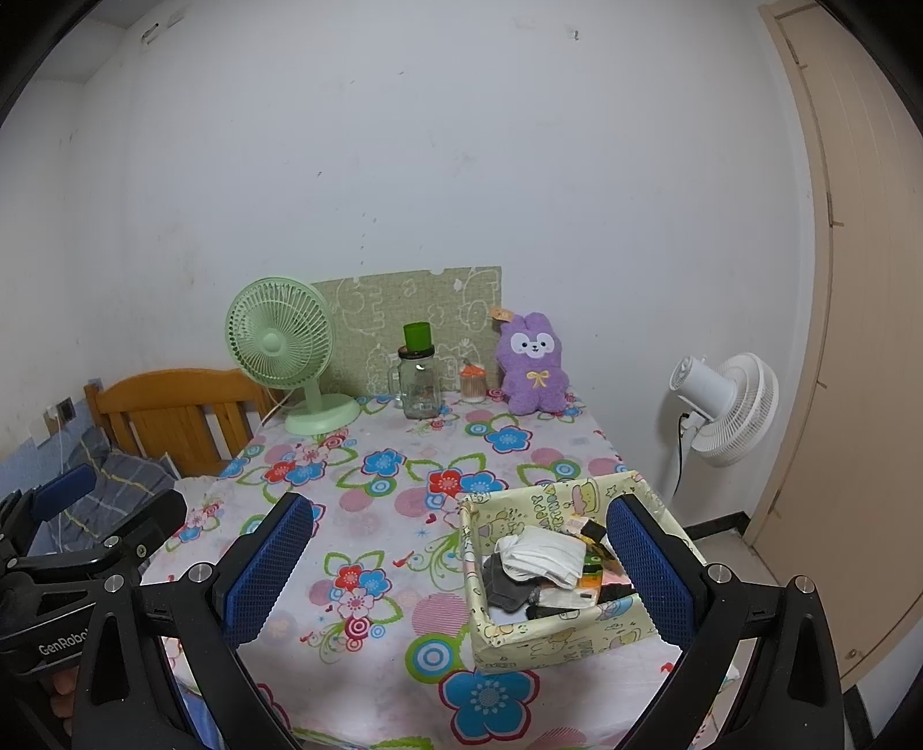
For the purple plush to get to the white floor fan, it must be dragged across the image to the right.
For the white floor fan to get to the white cloth at (552, 555), it must be dragged across the image to the left.
In image terms, the vertical direction the white cloth at (552, 555) must move to reach the purple plush is up.
To place the fabric basket at (546, 641) at the white floor fan, the robot would have to move it horizontally to the right in the image.
Pushing the purple plush to the white cloth at (552, 555) moves it, in depth from the camera, closer
Toward the white floor fan, the white cloth at (552, 555) must move in the image in this vertical direction: up.
toward the white cloth at (552, 555), the camera-relative depth direction for the white floor fan: closer
Distance to the camera of the fabric basket at (546, 641), compared with the white floor fan: closer.
